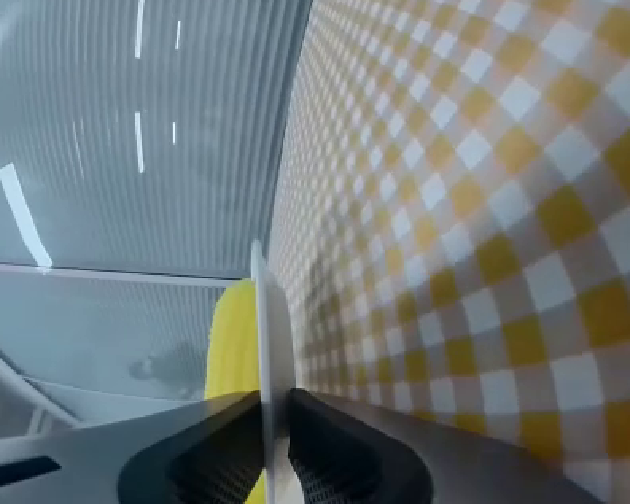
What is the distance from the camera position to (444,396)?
6.4 cm

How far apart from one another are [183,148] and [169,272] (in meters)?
0.37

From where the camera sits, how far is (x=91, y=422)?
1386 mm

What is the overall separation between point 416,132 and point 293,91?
1.128ft

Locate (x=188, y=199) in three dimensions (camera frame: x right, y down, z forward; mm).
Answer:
(-300, -132, 524)

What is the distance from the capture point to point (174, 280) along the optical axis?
0.65m

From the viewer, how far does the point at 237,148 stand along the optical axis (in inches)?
19.14

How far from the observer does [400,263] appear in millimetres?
96

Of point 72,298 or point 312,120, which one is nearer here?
point 312,120

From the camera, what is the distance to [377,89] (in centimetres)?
11.7

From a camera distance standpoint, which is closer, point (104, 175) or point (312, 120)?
point (312, 120)

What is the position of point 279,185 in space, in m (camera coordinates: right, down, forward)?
(-0.064, -0.125, 0.436)

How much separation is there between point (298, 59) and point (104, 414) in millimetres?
2562

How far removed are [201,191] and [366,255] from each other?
516 millimetres

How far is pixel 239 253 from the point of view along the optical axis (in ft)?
2.14

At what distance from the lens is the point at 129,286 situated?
24.68 inches
